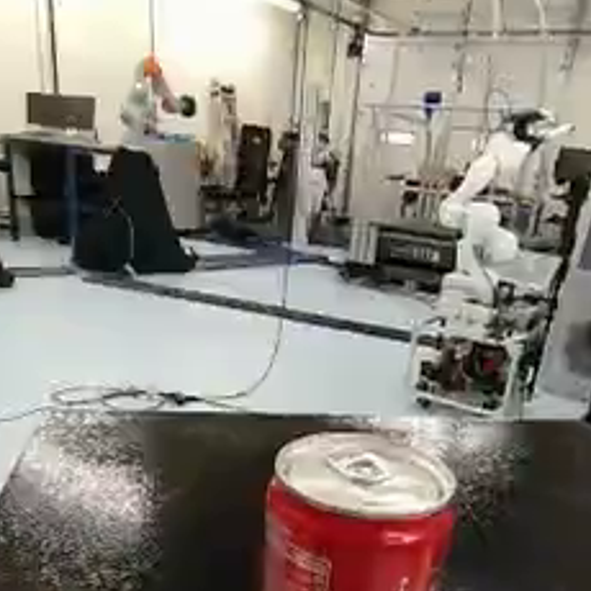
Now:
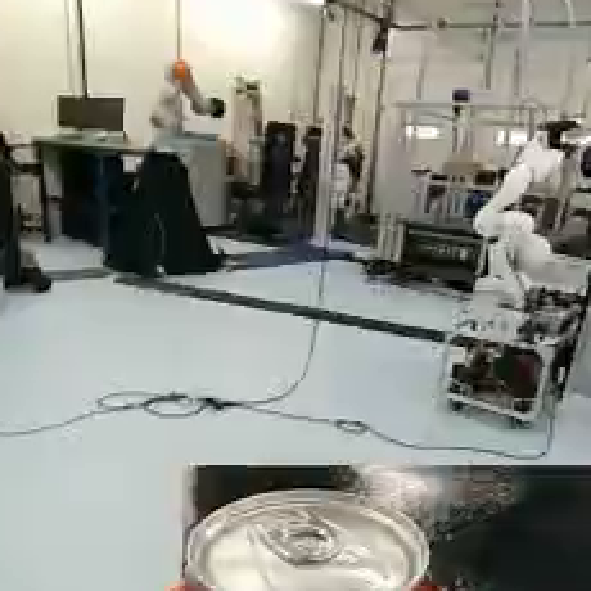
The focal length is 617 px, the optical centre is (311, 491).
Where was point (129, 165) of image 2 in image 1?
[100, 164]
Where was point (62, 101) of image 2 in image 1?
[32, 98]
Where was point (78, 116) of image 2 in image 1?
[47, 114]
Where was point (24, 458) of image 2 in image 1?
out of view
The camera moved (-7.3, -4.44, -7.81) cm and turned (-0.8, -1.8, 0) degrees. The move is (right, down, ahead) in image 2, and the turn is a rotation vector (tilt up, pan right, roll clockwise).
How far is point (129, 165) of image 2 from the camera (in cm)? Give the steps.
In image 1: (100, 164)
Lens distortion: small
With the camera's turn undone = (100, 164) rotated by (0.8, 1.8, 0) degrees = (120, 156)
Parallax in x = 120 - 129 = -9 px, too small to triangulate
Depth by eye ~ 610.0 cm
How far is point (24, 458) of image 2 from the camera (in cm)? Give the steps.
In image 1: out of view, so can't triangulate
Depth by eye ~ 224.7 cm
